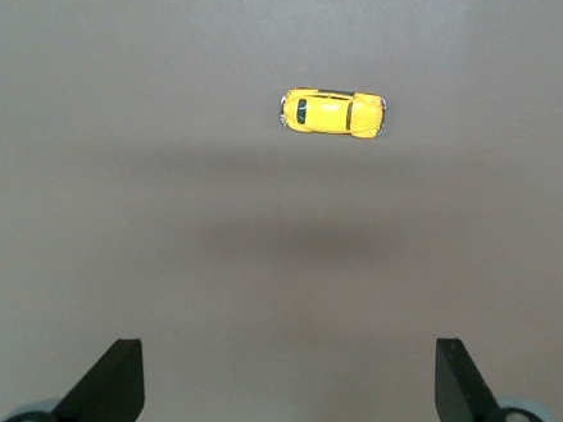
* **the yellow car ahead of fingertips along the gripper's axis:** 36.1 cm
